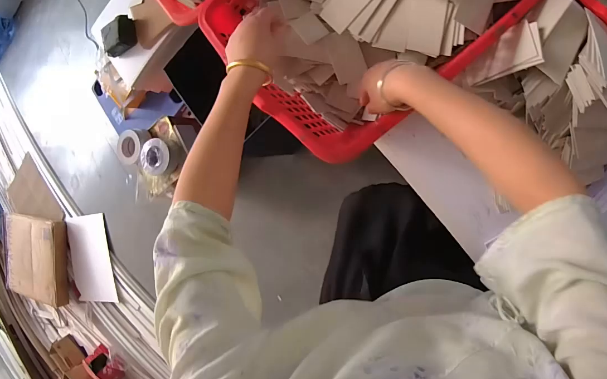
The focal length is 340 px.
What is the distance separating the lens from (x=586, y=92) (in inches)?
13.02

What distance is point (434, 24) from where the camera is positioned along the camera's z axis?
431 mm

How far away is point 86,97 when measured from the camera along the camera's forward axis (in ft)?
5.625

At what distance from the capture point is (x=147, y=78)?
1211 mm

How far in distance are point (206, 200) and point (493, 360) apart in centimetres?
32.8

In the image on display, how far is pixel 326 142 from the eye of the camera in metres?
0.477

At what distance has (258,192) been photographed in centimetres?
156.8

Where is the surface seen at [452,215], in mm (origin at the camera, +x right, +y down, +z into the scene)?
(267, 45, 573)

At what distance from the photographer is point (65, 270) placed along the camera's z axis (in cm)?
179.9

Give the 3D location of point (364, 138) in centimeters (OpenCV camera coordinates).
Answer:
(8.3, -7.0, 46.0)

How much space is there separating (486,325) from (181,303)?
0.942ft

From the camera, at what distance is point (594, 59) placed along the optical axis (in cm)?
29.8

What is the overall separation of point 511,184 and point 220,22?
0.478 m

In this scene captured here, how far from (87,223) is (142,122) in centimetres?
84.3

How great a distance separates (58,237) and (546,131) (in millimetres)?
2382

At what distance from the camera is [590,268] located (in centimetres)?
17.8

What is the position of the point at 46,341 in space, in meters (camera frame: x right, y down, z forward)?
(-2.024, 1.122, 1.899)
